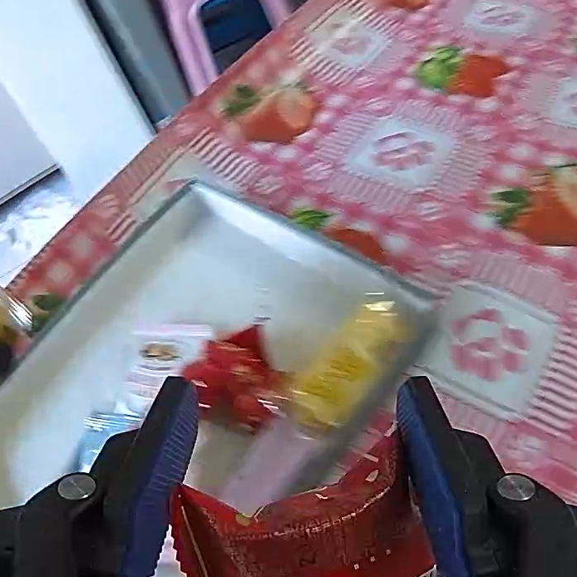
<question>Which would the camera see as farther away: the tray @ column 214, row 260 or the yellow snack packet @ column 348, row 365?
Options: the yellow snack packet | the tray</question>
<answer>the tray</answer>
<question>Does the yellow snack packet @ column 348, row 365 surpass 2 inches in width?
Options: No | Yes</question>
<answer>No</answer>
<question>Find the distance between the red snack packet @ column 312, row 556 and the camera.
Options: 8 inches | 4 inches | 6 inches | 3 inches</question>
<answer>4 inches</answer>
